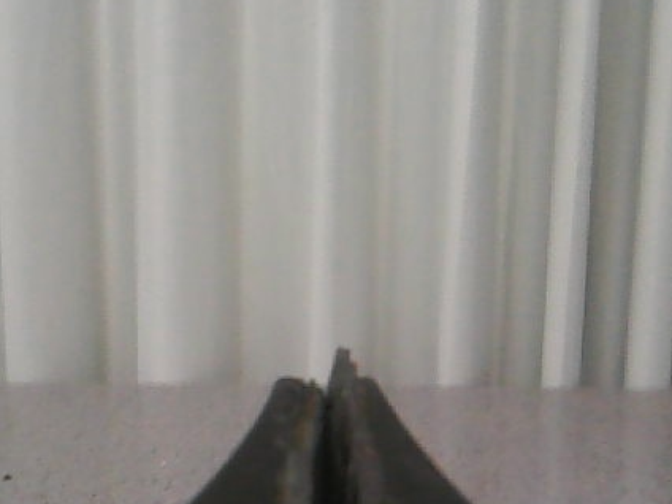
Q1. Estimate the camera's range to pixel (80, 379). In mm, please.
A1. 811mm

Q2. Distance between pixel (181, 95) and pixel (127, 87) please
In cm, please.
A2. 5.8cm

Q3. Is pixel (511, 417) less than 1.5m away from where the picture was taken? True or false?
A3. true

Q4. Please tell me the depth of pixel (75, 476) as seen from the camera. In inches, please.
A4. 23.3in

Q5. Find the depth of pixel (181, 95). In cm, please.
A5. 74.2cm

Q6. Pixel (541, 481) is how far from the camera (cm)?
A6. 58.9cm

